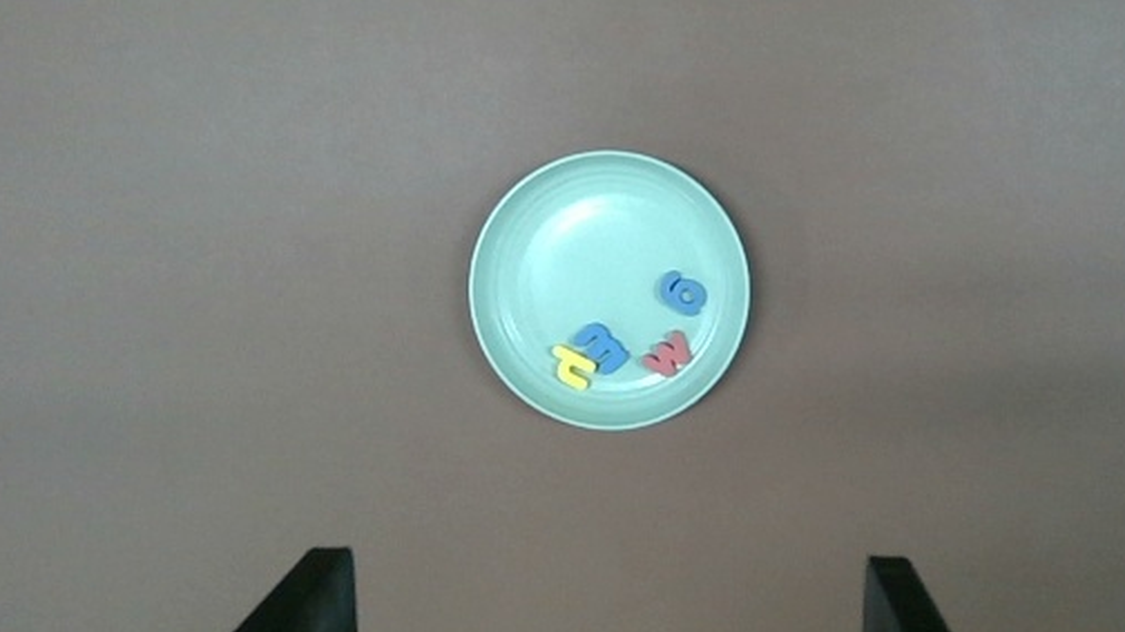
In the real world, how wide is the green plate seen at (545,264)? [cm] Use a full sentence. For the green plate seen at (545,264), the width is 20.0 cm.
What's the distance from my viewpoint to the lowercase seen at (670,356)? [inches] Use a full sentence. The lowercase seen at (670,356) appears at a camera distance of 24.9 in.
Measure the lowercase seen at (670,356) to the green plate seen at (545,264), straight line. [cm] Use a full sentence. The real-world distance between the lowercase seen at (670,356) and the green plate seen at (545,264) is approximately 11.3 cm.
